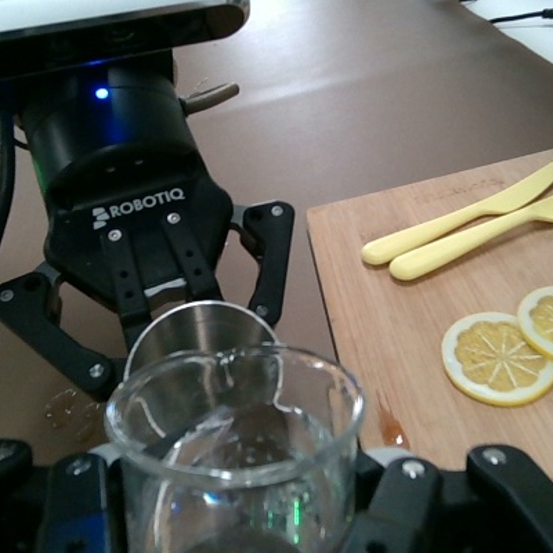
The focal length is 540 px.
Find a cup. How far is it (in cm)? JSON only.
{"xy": [261, 432], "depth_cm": 13.4}
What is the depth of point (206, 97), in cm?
28.5
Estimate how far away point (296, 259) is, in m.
0.407
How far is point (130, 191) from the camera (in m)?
0.228
